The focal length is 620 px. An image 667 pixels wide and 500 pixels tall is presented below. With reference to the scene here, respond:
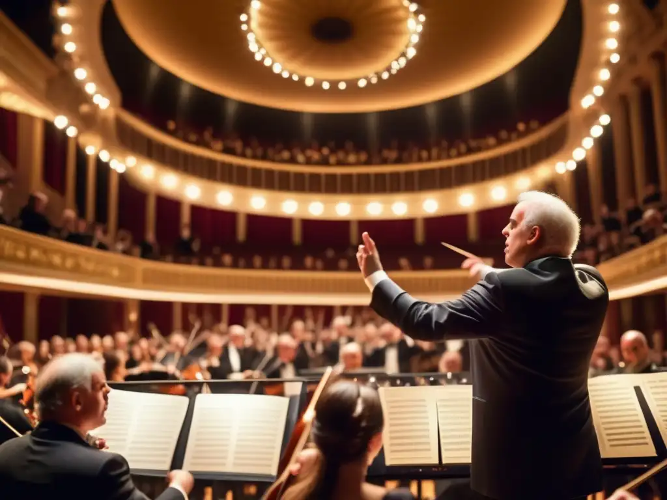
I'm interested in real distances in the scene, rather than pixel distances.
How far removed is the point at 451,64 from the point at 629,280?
753 cm

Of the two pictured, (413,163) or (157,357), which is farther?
(413,163)

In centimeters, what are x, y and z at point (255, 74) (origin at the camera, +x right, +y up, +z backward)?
(-204, 456, -1614)

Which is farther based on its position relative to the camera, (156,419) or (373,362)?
(373,362)

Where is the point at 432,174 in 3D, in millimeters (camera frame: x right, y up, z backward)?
(3054, 2328, -19219)

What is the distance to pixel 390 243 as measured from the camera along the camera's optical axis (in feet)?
66.8

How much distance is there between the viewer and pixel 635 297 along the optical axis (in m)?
13.0

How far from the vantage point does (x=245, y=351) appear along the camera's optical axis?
823 centimetres

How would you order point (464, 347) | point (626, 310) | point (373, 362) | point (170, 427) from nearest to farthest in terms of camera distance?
point (170, 427) < point (373, 362) < point (464, 347) < point (626, 310)

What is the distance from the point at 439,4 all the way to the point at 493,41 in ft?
8.58

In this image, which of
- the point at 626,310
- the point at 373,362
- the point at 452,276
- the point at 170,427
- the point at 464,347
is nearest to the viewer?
the point at 170,427

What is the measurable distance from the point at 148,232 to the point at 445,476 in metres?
15.8

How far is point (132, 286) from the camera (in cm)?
1352

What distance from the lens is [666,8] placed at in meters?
11.3

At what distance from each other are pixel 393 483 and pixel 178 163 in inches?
525

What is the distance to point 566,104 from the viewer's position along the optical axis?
1664 centimetres

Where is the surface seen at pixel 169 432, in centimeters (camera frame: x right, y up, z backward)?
(-85, -95, -321)

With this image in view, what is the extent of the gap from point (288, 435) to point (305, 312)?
15469mm

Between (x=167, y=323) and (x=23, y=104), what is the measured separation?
735 centimetres

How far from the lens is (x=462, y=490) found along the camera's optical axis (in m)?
2.56

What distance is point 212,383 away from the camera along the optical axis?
11.2ft

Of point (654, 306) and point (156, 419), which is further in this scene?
point (654, 306)

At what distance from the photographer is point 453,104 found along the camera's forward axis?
19.0m
